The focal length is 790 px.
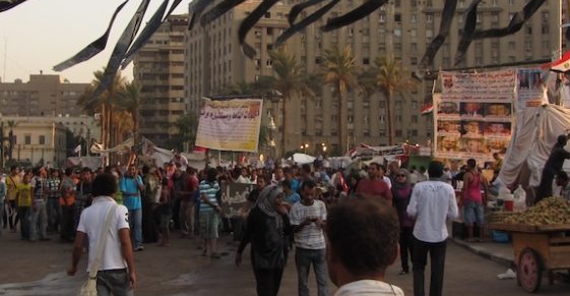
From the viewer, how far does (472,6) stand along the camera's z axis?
780 centimetres

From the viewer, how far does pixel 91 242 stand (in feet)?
23.2

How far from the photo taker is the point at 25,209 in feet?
65.1

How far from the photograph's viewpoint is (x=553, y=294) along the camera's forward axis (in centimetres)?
1091

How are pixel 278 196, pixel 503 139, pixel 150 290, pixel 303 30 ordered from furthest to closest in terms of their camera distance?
pixel 503 139 → pixel 150 290 → pixel 278 196 → pixel 303 30

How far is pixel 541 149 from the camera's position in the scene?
59.6ft

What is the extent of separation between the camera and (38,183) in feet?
66.5

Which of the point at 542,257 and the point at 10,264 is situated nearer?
the point at 542,257

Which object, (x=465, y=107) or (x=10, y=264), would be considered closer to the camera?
(x=10, y=264)

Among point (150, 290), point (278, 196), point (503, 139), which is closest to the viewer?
point (278, 196)

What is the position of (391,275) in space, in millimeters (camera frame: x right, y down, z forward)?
(1721, 2052, 12902)

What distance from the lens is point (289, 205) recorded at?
9.34 metres

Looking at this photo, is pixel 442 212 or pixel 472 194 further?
pixel 472 194

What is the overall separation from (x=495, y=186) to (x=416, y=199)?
11058 millimetres

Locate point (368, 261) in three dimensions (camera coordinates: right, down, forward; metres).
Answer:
(0.26, 0.36, 2.53)

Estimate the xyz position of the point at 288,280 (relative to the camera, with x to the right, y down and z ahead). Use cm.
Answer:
(5, 210, 1264)

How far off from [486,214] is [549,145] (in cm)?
242

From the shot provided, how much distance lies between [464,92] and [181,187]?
9152 millimetres

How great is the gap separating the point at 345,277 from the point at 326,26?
4.93 metres

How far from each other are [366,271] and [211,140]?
2017 cm

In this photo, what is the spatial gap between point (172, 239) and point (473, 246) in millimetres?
7770

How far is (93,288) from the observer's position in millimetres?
6893

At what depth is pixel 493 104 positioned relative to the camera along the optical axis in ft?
77.6
